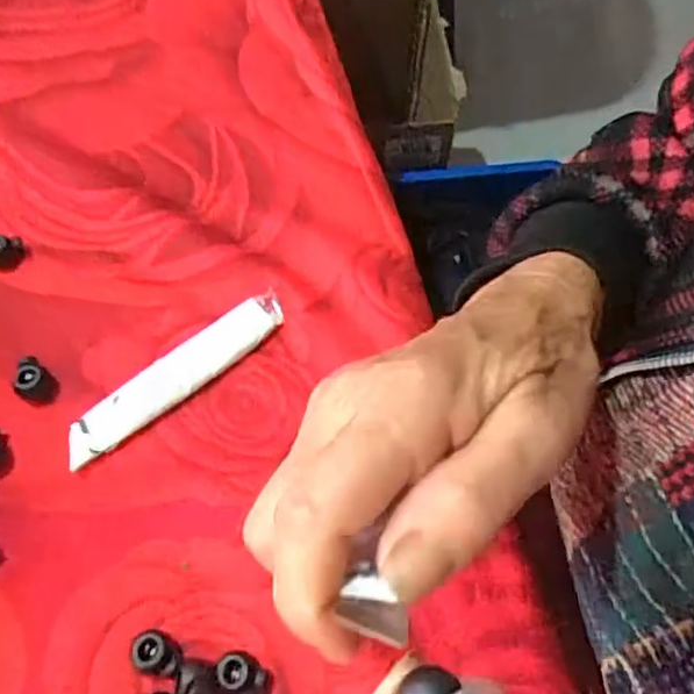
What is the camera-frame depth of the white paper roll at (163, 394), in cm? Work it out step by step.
Opposite edges: (69, 452), (280, 307)
Physical size across the view ≈ 11.4 cm
Size in the image = √((280 - 69)² + (452 - 307)²) = 256 px
Focal length ≈ 710 px
Distance = focal length · physical size / size in the image = 710 · 11.4 / 256 = 31.6 cm
